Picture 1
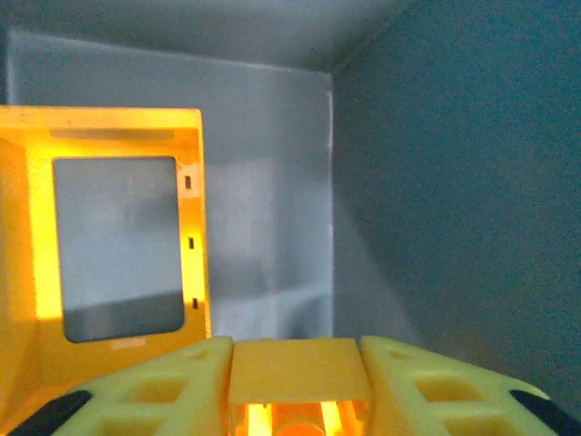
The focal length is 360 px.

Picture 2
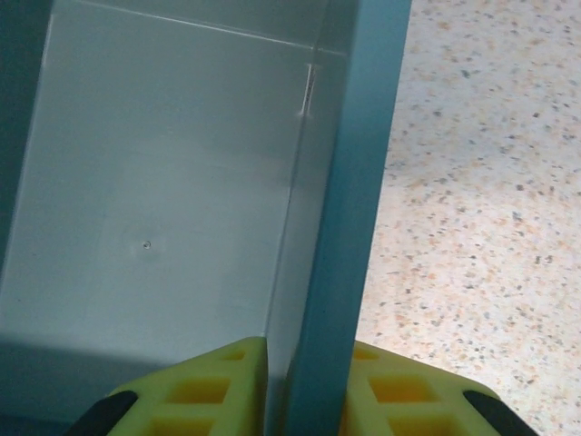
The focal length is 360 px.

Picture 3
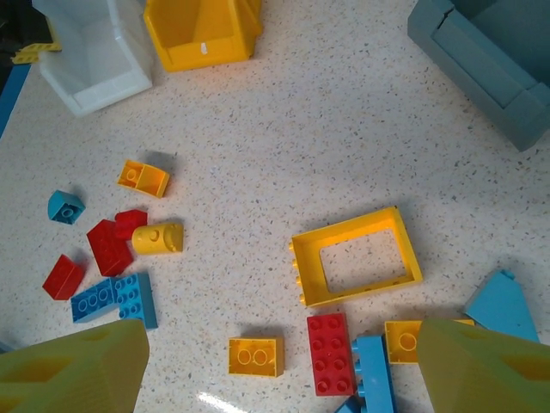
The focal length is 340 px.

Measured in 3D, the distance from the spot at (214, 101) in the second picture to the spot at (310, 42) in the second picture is 2 inches.
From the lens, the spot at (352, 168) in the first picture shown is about 6 inches away.
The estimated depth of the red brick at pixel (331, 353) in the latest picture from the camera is 11 inches.
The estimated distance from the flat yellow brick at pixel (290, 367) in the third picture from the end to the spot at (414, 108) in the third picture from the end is 3 inches.
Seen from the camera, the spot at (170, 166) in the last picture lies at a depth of 17 inches.
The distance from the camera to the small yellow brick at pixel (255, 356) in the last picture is 12 inches.
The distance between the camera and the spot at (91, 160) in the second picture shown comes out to 7 inches.
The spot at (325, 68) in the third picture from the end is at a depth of 6 inches.
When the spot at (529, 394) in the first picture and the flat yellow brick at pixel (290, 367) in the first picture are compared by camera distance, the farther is the flat yellow brick at pixel (290, 367) in the first picture.
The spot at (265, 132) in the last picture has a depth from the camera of 15 inches.
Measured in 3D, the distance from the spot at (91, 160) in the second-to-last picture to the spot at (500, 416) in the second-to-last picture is 7 inches.
